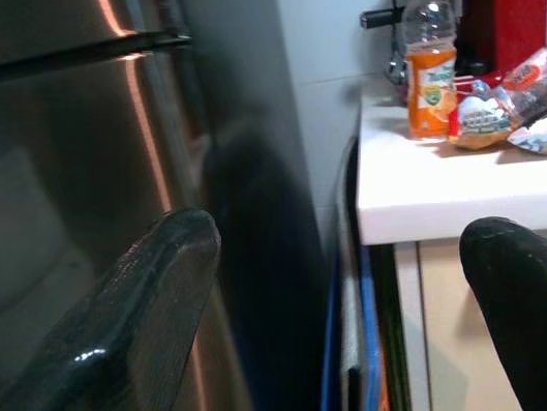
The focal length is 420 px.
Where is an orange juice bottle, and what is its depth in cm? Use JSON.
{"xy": [428, 25], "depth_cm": 44.4}
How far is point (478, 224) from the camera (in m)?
0.10
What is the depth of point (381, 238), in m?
0.34
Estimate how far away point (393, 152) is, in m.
0.44
